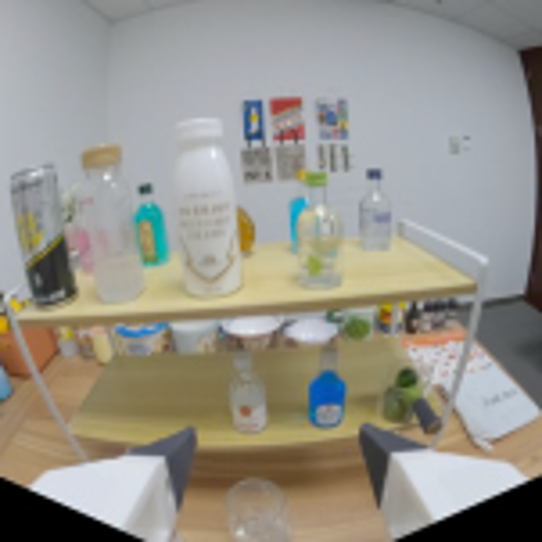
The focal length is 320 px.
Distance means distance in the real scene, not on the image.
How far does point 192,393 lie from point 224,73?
2004 millimetres

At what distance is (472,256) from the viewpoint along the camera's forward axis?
255 mm

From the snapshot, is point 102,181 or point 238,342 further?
point 238,342

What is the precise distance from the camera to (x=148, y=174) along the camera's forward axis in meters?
1.928

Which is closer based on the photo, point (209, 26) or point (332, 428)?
point (332, 428)

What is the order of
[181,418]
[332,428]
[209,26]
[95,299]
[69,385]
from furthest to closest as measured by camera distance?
1. [209,26]
2. [69,385]
3. [181,418]
4. [332,428]
5. [95,299]

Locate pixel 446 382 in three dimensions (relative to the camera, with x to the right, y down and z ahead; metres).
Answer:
(0.360, 0.225, 0.540)

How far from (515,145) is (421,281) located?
9.197 ft

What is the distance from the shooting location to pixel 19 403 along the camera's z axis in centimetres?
52.8

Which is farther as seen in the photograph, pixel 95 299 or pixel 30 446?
pixel 30 446

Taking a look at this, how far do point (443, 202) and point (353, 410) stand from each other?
7.238 ft

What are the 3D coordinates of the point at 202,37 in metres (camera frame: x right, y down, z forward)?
(-0.458, -1.597, 1.649)

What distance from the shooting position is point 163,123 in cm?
183.2

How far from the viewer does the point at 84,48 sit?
1299mm

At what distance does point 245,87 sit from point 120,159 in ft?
6.190

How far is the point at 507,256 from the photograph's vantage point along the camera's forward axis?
2.222m

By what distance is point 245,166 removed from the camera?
195.0 centimetres

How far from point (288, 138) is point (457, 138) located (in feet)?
4.271

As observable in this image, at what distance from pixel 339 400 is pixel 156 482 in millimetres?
261

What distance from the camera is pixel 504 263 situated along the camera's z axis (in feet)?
7.353

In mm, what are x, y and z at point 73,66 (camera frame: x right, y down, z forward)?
(-1159, -1230, 1250)

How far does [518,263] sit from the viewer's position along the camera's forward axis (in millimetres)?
2247

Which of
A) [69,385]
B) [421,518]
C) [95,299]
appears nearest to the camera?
[421,518]
